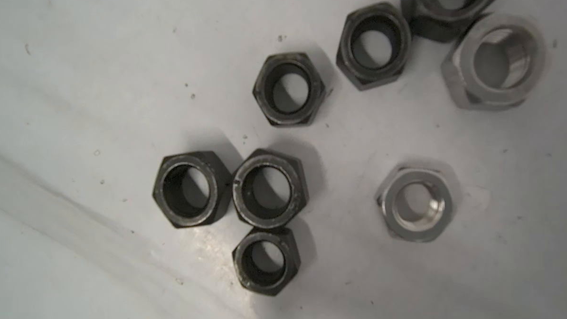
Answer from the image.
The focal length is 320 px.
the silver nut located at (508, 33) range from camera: 9cm
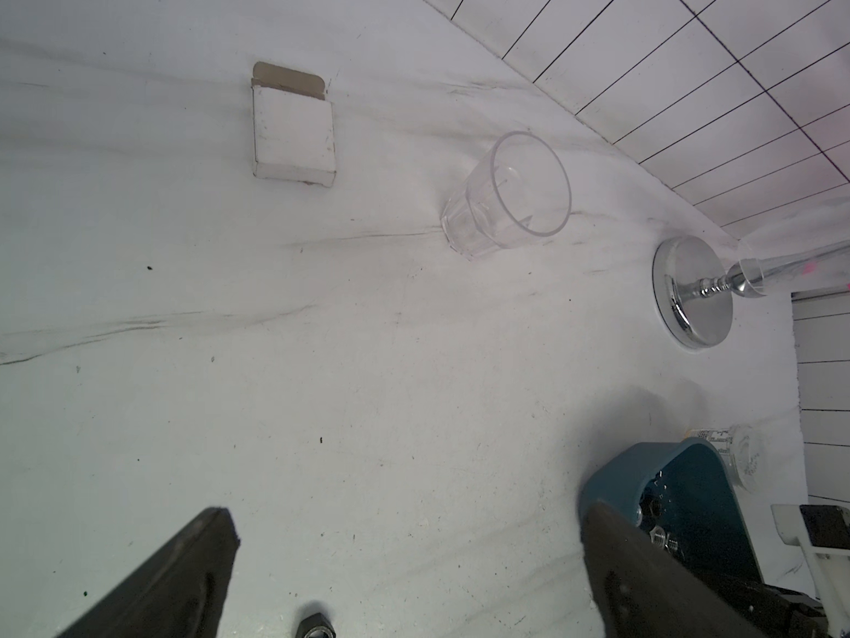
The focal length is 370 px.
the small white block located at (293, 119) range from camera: 29cm
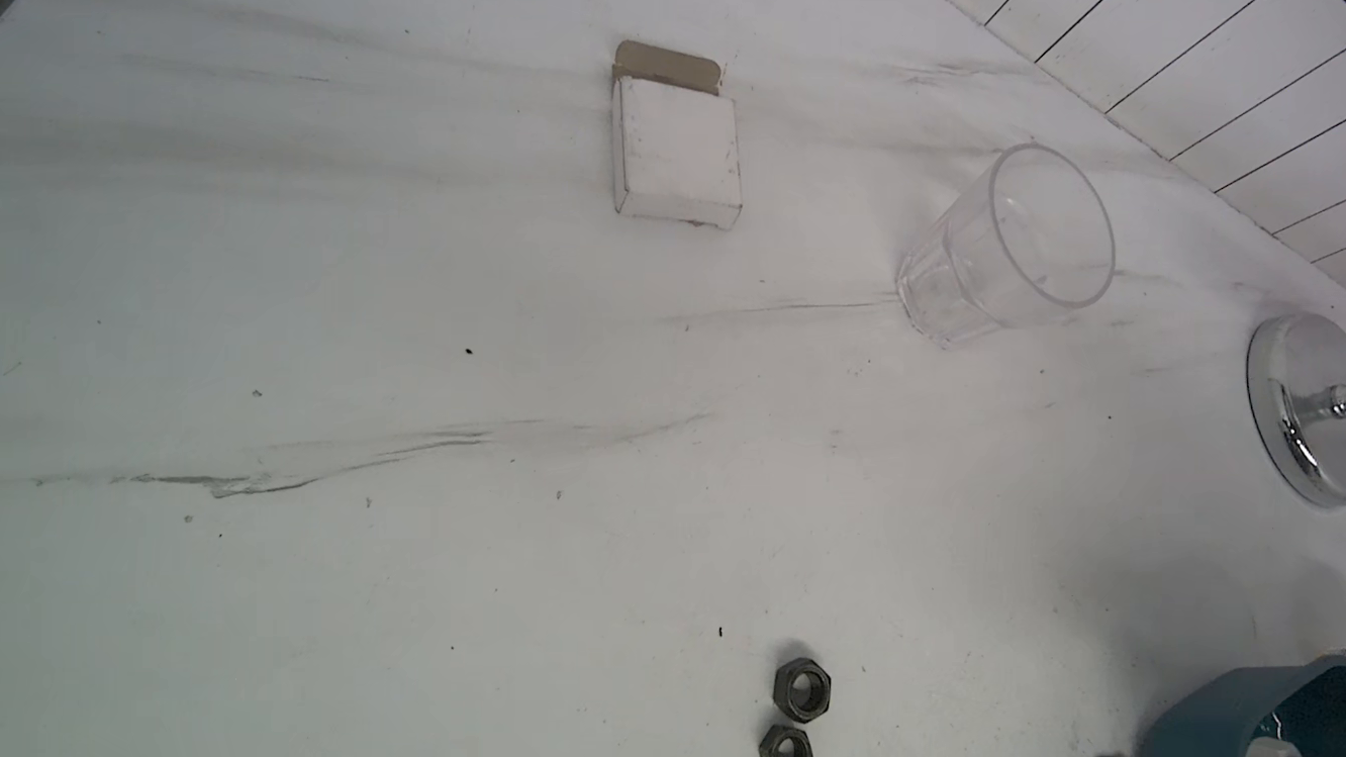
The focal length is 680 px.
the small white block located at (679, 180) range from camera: 34cm
